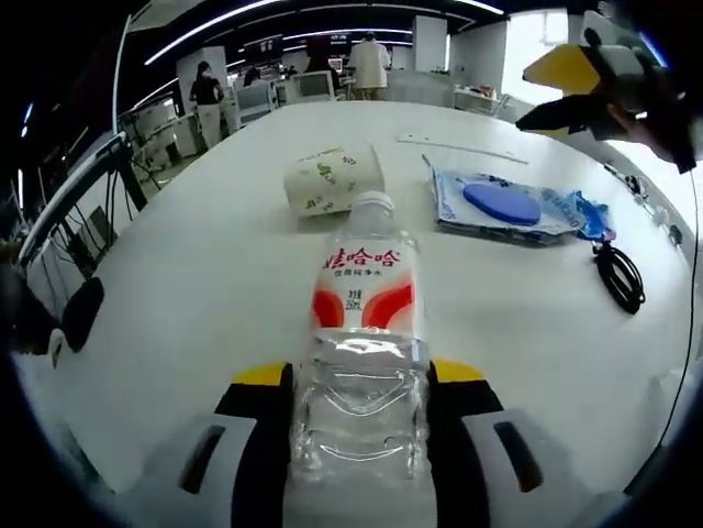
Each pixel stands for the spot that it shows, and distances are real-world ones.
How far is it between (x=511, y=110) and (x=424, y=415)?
360.5 centimetres

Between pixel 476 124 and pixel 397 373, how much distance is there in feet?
2.580

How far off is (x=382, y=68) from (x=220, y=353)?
9.221ft

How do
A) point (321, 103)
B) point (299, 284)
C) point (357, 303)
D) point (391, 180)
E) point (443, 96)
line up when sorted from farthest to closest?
point (443, 96)
point (321, 103)
point (391, 180)
point (299, 284)
point (357, 303)

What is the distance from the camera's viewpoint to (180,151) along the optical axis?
279.2cm

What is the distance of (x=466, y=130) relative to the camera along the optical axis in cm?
50.2

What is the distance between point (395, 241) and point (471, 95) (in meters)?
3.471

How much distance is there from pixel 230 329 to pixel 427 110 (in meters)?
0.871

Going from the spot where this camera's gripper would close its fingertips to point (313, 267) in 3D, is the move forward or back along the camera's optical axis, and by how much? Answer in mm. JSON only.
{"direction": "forward", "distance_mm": 54}

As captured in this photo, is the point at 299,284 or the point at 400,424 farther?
the point at 299,284

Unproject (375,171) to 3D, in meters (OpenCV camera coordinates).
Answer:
(0.013, -0.073, 0.178)

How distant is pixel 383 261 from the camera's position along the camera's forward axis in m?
0.107

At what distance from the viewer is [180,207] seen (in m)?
0.262

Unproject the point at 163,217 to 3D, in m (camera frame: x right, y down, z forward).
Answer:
(-0.293, -0.066, 0.249)

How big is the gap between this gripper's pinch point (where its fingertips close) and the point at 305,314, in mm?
44

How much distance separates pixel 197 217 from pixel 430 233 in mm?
273

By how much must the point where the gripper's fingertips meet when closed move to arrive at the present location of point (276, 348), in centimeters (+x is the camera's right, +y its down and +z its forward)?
(-5.0, 0.4, 0.8)

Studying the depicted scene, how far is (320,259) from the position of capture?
0.605 ft

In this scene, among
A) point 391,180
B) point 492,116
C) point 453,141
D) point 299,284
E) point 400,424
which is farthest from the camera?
point 492,116

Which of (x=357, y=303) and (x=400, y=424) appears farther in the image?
(x=357, y=303)

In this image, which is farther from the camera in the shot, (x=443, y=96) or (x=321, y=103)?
(x=443, y=96)

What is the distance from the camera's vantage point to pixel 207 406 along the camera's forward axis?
0.100m

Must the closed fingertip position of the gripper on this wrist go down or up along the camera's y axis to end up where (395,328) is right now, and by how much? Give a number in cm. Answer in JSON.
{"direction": "up", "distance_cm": 2.4}

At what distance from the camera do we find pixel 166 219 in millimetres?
243

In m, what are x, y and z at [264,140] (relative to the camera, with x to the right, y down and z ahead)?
(-0.213, -0.271, 0.438)

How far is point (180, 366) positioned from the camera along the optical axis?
0.115 metres

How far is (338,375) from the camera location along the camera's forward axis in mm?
76
